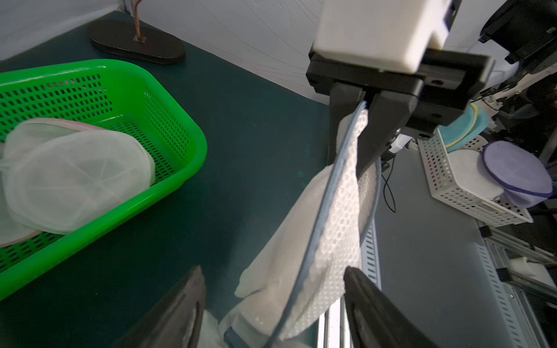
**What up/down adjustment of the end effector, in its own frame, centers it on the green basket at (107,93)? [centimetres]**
Up: 4.1 cm.

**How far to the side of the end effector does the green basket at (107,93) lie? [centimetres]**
Left: 30.8 cm.

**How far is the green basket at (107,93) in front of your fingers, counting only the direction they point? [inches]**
12.4 in.

